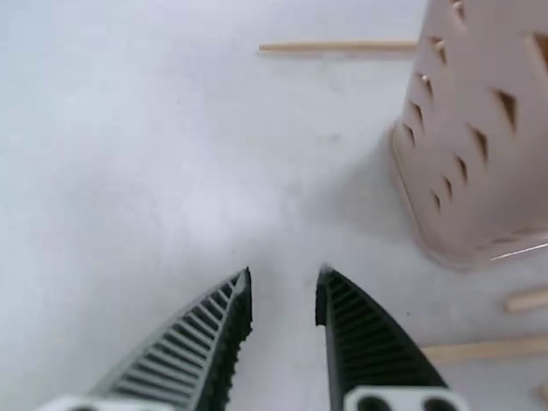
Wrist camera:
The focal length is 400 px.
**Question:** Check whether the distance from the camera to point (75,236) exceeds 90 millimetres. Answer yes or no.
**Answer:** Yes.

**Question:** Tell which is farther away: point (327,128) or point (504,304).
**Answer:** Point (327,128).

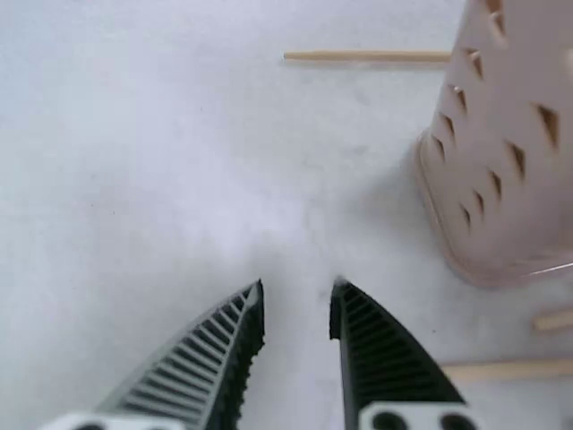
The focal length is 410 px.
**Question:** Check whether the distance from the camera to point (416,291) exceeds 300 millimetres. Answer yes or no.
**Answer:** No.

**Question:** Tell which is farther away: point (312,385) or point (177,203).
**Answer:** Point (177,203).

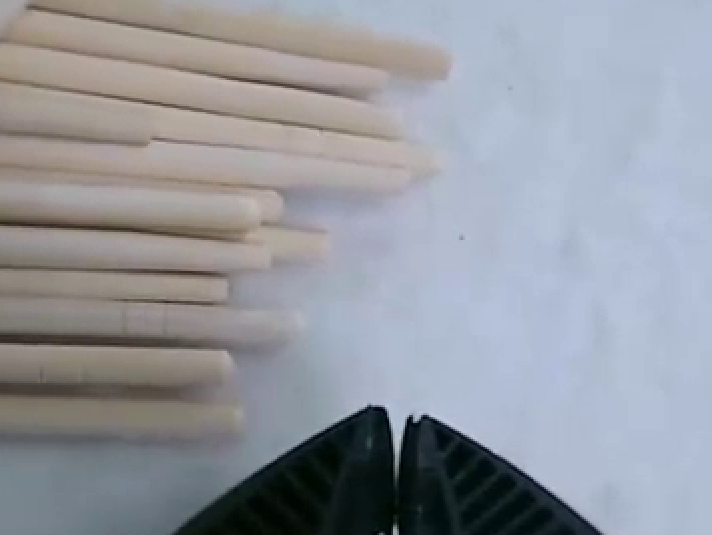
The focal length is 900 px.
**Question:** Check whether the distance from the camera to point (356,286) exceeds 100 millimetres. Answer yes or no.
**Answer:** Yes.

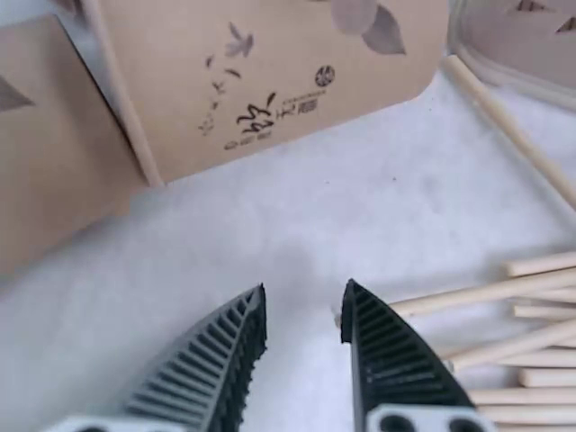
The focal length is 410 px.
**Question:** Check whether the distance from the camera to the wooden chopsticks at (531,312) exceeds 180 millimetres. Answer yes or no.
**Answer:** No.

